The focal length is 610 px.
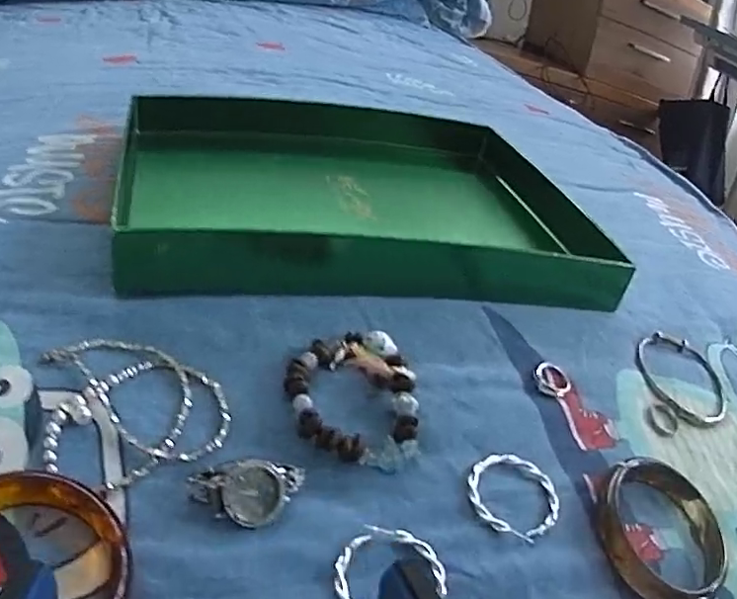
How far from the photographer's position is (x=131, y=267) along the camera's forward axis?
263 millimetres

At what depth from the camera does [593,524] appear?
0.23m

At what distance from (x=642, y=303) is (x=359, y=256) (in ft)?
0.71

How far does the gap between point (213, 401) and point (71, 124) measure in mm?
335

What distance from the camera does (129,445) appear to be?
8.25 inches

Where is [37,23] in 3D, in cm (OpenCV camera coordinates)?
(-53.6, -51.6, 87.5)

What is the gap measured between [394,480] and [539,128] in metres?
0.62

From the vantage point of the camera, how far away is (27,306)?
0.831 ft

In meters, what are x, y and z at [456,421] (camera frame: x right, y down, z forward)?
(0.039, 0.050, 0.254)

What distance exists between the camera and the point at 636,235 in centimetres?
49.2

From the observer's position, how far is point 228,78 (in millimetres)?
631

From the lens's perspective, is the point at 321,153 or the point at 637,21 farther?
the point at 637,21

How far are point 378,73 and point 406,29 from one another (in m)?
0.60

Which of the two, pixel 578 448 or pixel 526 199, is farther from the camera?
pixel 526 199

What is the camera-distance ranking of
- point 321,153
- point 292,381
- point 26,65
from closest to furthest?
point 292,381 → point 321,153 → point 26,65

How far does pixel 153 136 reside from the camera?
431mm

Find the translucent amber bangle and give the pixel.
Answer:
(22, 566)

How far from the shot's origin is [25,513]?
17.6 centimetres
